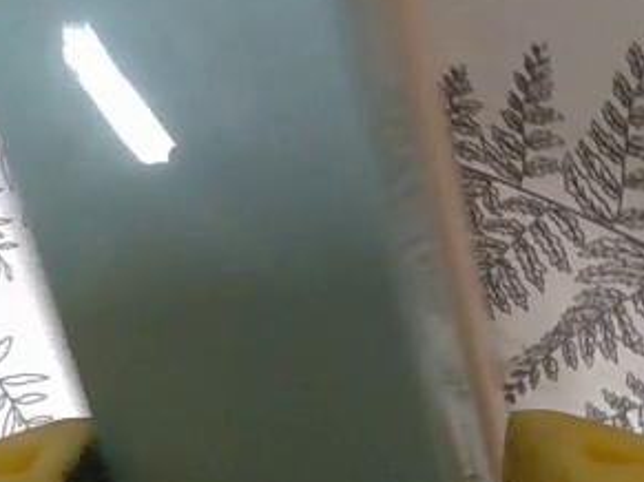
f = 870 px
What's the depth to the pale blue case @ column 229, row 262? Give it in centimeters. 8.4 centimeters
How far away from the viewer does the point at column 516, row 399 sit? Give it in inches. 5.5 inches
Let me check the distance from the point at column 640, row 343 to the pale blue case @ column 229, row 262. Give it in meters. 0.076 meters
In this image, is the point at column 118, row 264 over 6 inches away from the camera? No
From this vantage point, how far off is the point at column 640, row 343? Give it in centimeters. 13.4 centimeters
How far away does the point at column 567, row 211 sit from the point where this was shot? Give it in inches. 5.1 inches
